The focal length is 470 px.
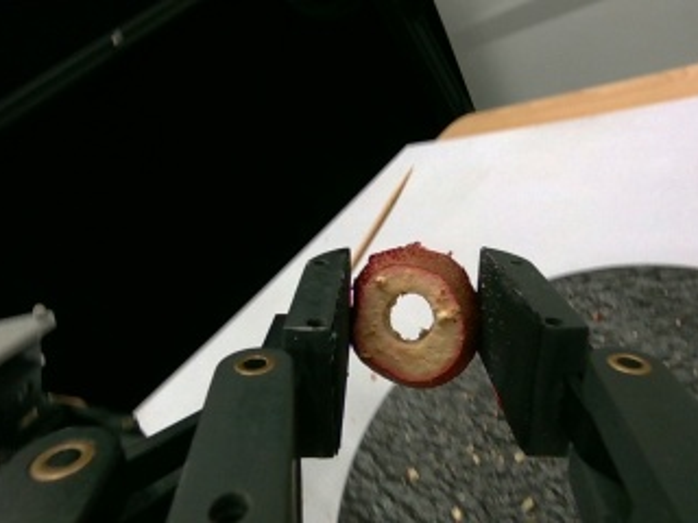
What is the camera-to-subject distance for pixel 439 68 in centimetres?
154.0

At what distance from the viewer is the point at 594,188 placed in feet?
1.05

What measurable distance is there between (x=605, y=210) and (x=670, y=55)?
1.36 m

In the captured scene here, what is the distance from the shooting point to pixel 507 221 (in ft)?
1.17

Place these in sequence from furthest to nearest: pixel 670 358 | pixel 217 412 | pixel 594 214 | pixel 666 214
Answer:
pixel 594 214 → pixel 666 214 → pixel 670 358 → pixel 217 412

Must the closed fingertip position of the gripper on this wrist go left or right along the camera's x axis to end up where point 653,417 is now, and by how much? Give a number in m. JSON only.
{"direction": "right", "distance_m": 0.022}

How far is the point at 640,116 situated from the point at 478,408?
280 mm

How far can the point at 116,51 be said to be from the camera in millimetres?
1126

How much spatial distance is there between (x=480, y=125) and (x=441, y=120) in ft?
3.82

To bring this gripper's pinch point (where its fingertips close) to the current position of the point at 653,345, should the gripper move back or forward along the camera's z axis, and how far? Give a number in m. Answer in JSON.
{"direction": "forward", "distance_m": 0.081}

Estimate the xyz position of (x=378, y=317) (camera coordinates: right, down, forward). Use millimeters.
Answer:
(6, 11, 97)

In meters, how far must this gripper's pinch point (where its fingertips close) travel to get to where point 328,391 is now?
0.04

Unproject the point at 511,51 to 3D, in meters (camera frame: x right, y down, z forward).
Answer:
(0.557, -0.720, 1.581)

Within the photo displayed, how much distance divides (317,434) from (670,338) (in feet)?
0.58

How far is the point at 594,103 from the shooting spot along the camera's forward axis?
442 millimetres

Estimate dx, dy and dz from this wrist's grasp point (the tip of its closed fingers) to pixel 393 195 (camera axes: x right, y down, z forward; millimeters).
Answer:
(36, -84, 422)

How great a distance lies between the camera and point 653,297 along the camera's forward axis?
20.4cm

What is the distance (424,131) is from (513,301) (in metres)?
1.68

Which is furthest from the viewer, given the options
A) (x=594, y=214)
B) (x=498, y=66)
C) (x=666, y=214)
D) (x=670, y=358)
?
(x=498, y=66)

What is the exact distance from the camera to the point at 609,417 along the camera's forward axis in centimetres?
5.9

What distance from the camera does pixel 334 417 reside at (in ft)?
0.26

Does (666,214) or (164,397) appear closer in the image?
(666,214)

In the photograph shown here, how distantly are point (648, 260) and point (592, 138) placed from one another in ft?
0.56

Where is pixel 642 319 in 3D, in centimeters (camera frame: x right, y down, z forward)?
(13.1, 2.6, 20.2)

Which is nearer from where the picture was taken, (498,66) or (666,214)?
(666,214)

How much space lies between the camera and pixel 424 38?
1.49 metres

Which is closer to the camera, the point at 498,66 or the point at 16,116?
the point at 16,116
